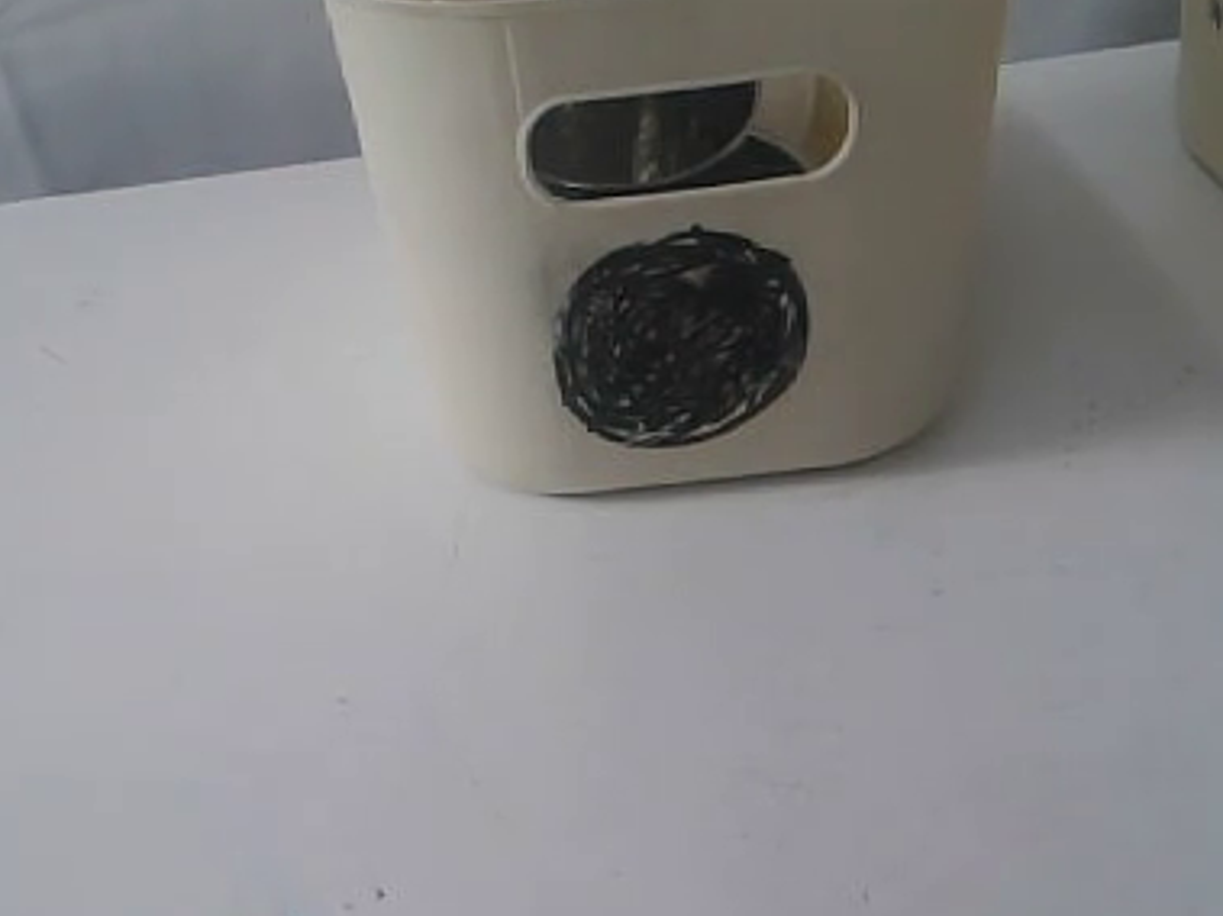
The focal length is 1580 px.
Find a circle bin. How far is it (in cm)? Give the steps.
Position in the image: (443, 314)
Endpoints: (385, 211), (979, 211)
Size in the image = 979 - 385 = 594 px
Real size ≈ 14.3 cm
Distance = focal length × real size / size in the image = 1580 × 14.3 / 594 = 38.0 cm
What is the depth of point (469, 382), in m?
0.408
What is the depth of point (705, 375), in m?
0.397
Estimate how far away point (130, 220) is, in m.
0.660
